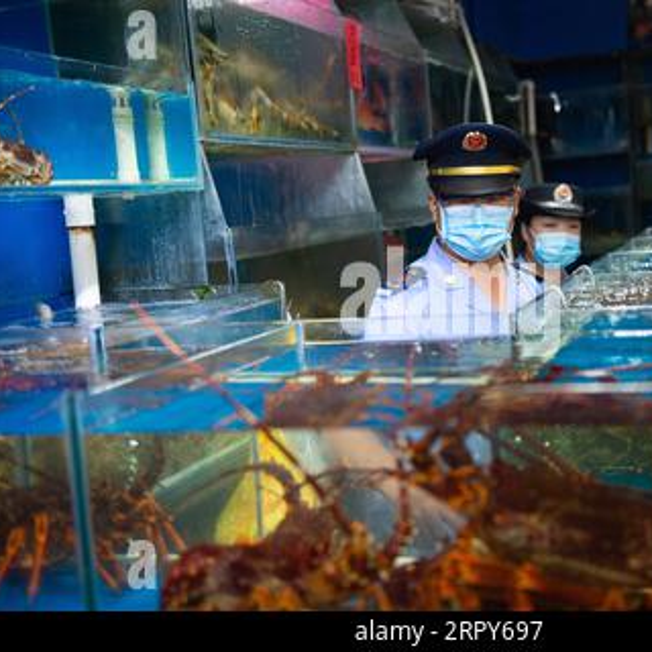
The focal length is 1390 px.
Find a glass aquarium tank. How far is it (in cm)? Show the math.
Pixel: (243, 443)
Edges: (92, 520), (508, 341)
Size in the image = √((508 − 92)² + (520 − 341)²) = 453 px
Physical size ≈ 61.5 cm
Distance from the camera = focal length × physical size / size in the image = 1390 × 61.5 / 453 = 188.7 cm
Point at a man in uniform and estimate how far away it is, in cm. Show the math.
Pixel: (463, 243)
Edges: (437, 337), (494, 125)
Size in the image = √((494 − 437)² + (337 − 125)²) = 220 px
Physical size ≈ 44.9 cm
Distance from the camera = focal length × physical size / size in the image = 1390 × 44.9 / 220 = 283.7 cm
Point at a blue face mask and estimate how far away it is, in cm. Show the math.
Pixel: (475, 229)
Edges: (441, 229), (510, 233)
Size in the image = √((510 − 441)² + (233 − 229)²) = 69 px
Physical size ≈ 14.2 cm
Distance from the camera = focal length × physical size / size in the image = 1390 × 14.2 / 69 = 286.1 cm
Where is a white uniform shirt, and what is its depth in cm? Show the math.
Pixel: (445, 302)
Edges: (369, 312), (538, 292)
Size in the image = √((538 − 369)² + (312 − 292)²) = 170 px
Physical size ≈ 34.9 cm
Distance from the camera = focal length × physical size / size in the image = 1390 × 34.9 / 170 = 285.4 cm
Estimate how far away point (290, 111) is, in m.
3.442
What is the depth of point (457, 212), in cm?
282.8
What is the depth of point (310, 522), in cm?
178.2
